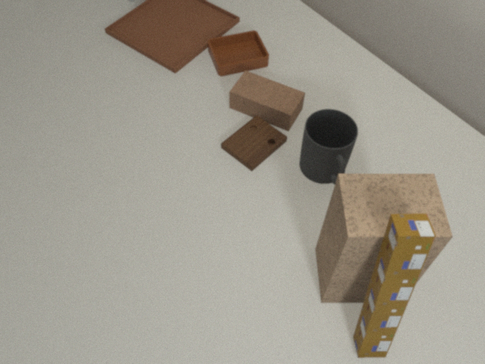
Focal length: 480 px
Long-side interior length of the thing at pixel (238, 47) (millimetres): 104 millimetres
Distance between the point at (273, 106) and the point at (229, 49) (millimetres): 230 millimetres
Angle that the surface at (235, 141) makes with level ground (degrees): 0 degrees
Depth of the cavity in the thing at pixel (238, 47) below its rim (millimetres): 22 millimetres
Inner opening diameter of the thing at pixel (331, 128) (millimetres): 85 millimetres
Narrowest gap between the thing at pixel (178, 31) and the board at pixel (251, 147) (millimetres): 210 millimetres
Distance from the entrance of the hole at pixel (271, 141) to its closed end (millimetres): 13 millimetres
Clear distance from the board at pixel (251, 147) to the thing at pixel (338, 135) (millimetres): 41 millimetres
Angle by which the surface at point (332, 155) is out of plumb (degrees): 1 degree
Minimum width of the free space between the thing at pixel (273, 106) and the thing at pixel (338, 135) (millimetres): 55 millimetres
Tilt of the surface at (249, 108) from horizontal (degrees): 90 degrees
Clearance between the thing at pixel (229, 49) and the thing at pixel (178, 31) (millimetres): 6 millimetres
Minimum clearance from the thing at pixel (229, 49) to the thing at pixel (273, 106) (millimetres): 44 millimetres
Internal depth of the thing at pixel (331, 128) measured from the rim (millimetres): 98 millimetres
